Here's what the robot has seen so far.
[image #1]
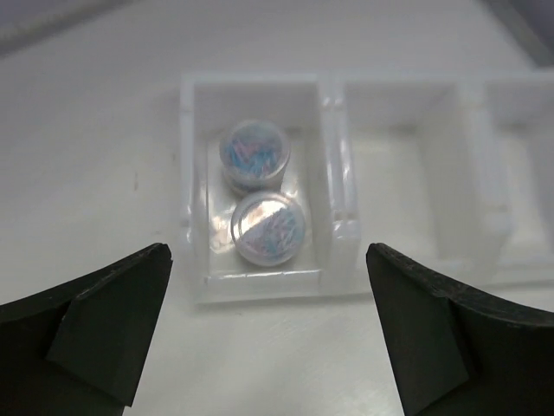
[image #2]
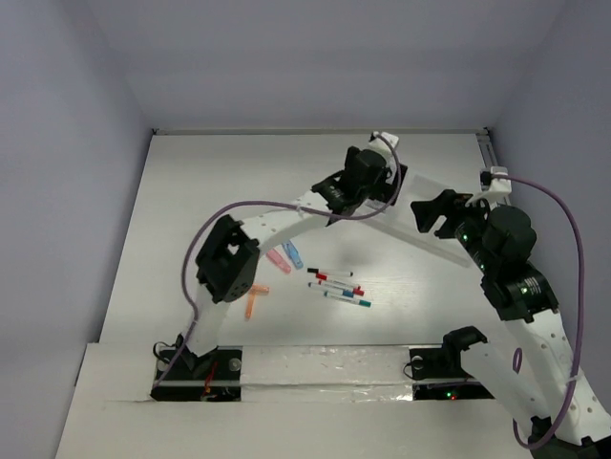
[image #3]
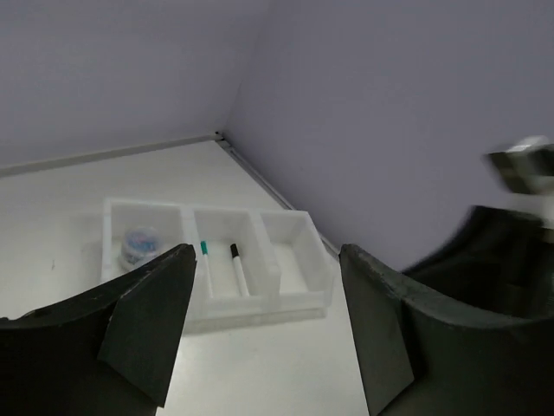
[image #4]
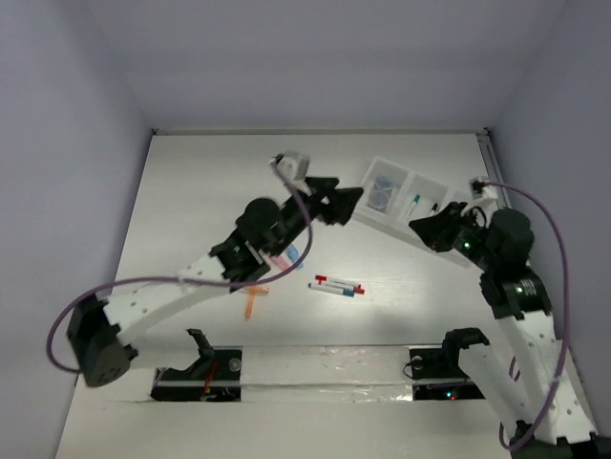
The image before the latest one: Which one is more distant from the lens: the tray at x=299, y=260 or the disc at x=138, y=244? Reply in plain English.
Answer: Comparing the tray at x=299, y=260 with the disc at x=138, y=244, the object at greater depth is the tray.
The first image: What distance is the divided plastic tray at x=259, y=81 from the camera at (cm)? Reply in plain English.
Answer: The depth at the divided plastic tray at x=259, y=81 is 25.7 cm.
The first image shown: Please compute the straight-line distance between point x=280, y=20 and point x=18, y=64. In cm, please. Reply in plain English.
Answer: Measured in 3D, the distance from point x=280, y=20 to point x=18, y=64 is 26.7 cm.
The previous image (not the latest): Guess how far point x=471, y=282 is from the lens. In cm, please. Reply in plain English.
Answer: Point x=471, y=282 sits 25.0 cm from the camera.
